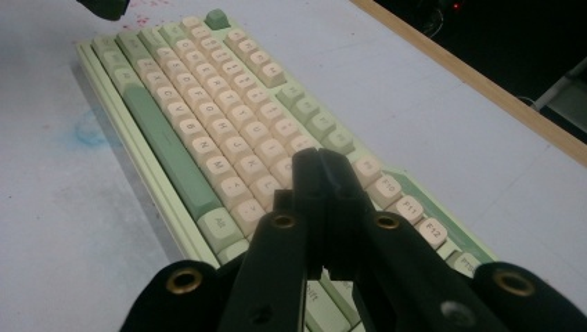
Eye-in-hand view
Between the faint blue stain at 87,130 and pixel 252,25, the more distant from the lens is pixel 252,25.
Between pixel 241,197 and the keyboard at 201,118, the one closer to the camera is pixel 241,197.
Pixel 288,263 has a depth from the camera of 6.1 cm.
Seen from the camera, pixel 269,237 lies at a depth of 6.8 cm.
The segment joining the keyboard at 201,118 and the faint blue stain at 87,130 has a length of 8.6 cm.
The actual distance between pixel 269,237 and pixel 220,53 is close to 22.5 cm.
